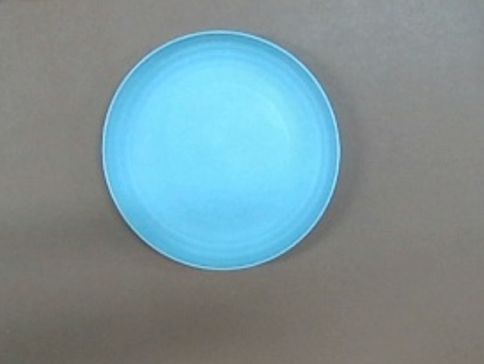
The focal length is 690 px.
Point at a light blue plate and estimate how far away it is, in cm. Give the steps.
Position in the image: (220, 150)
Opposite edges: (101, 150), (341, 150)
Size in the image = 341 - 101 = 240 px
Physical size ≈ 20.3 cm
Distance from the camera = focal length · physical size / size in the image = 690 · 20.3 / 240 = 58.4 cm
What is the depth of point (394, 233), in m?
0.599
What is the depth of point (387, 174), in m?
0.591
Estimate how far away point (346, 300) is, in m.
0.611
